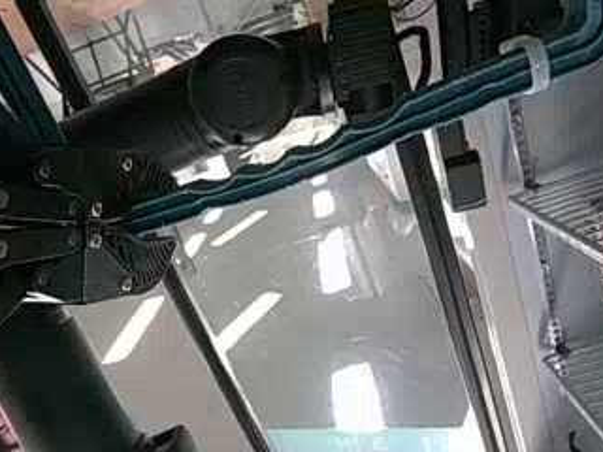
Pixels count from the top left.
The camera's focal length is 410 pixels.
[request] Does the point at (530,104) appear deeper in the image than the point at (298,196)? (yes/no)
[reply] No.
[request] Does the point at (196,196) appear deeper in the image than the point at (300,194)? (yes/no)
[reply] No.
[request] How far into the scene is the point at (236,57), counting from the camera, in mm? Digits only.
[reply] 280
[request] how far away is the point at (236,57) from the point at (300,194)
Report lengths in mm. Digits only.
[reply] 1060
